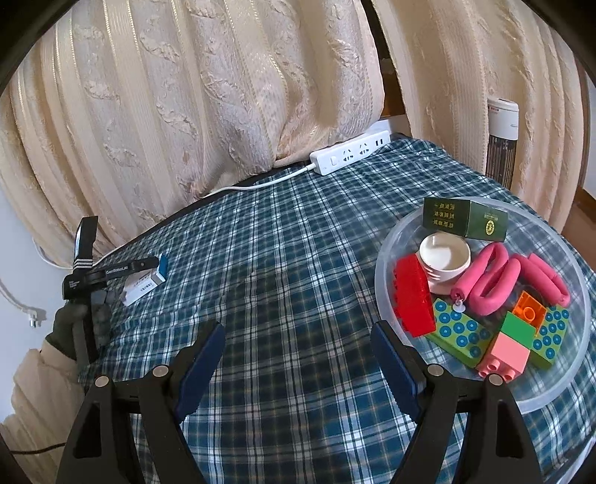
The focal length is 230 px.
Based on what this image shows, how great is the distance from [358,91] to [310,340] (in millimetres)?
393

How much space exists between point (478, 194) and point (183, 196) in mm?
611

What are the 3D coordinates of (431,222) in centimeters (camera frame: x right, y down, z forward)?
(12.5, -3.7, 19.0)

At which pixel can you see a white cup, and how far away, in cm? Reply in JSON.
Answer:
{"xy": [443, 254], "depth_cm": 18.1}

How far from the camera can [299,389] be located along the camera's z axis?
162 mm

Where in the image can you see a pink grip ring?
(503, 279)

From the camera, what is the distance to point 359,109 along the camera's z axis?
0.332 metres

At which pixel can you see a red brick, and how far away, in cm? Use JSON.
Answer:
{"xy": [413, 294], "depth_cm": 14.3}

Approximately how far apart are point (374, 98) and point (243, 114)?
24.8cm

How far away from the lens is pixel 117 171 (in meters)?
0.397

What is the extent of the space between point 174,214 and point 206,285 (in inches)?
14.01

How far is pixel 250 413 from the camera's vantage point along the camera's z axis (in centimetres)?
15.6

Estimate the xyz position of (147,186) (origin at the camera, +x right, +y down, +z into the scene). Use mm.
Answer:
(-387, -192, 467)

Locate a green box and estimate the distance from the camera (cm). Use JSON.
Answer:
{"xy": [465, 217], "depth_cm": 14.5}

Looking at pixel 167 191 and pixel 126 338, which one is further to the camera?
pixel 167 191

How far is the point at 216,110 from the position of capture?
329mm

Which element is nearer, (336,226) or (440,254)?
(440,254)

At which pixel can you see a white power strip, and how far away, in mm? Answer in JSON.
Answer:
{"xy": [350, 153], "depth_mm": 406}

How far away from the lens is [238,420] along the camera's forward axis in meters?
0.153

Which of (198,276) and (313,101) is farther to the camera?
(313,101)

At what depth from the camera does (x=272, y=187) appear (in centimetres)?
44.4

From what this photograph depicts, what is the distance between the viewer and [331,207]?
32.7 cm

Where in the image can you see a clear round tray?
(387, 260)
